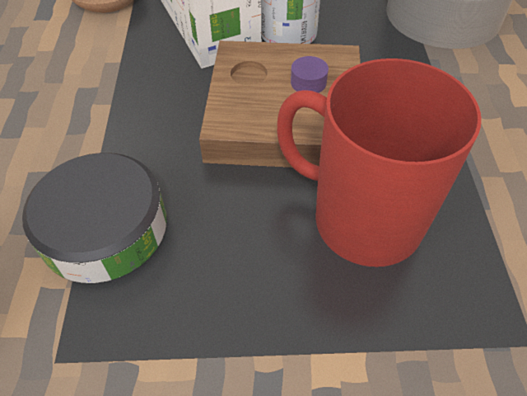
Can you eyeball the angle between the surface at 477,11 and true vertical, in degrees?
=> 0
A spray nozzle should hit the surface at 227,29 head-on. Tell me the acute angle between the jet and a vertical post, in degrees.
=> 90
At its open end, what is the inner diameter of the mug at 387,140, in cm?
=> 8
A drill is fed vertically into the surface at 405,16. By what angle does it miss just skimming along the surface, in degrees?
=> 0
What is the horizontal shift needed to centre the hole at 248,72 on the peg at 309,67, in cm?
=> 5
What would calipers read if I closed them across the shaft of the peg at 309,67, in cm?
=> 3
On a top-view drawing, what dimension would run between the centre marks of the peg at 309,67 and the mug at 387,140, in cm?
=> 12
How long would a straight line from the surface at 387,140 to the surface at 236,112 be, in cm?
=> 11
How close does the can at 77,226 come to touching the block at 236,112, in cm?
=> 4
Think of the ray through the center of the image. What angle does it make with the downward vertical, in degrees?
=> 37
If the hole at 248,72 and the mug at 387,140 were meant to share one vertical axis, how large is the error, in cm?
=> 15
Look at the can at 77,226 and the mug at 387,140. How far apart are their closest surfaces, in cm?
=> 8
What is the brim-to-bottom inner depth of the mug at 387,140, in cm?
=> 10
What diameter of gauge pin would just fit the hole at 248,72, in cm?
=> 3
